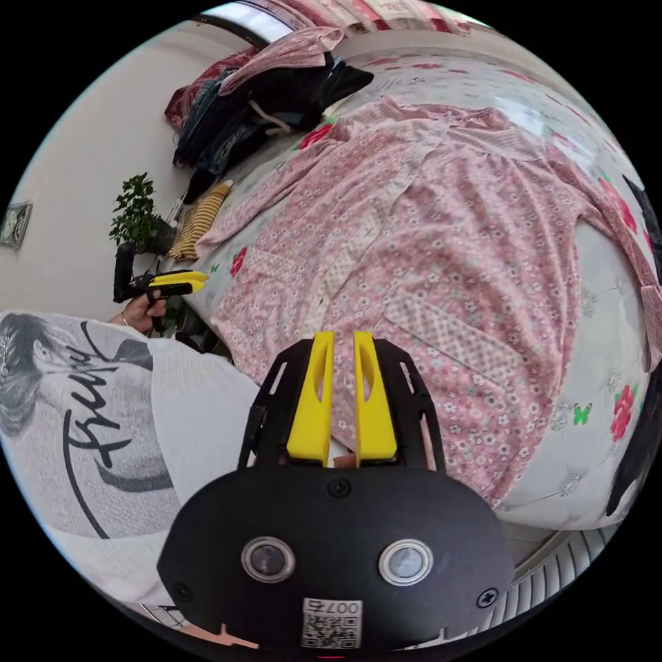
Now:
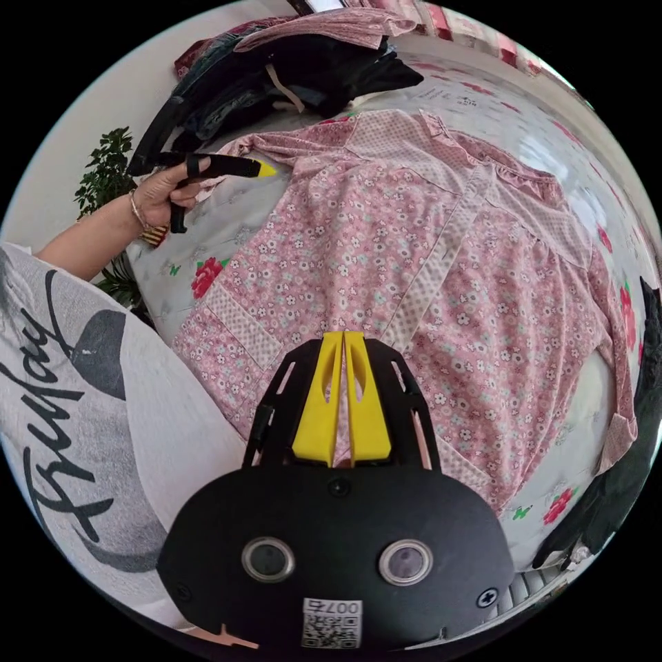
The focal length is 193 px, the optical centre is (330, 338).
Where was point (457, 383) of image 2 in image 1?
[442, 259]
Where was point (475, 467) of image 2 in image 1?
[495, 339]
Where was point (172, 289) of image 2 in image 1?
[214, 282]
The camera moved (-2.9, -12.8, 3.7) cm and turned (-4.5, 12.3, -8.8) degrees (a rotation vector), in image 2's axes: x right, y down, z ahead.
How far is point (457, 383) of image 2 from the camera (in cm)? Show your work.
Same point in image 1: (442, 259)
Lens distortion: too large to triangulate
Estimated depth ≈ 16.3 cm
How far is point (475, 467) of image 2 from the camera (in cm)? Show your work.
Same point in image 1: (495, 339)
Lens distortion: too large to triangulate
Estimated depth ≈ 14.7 cm
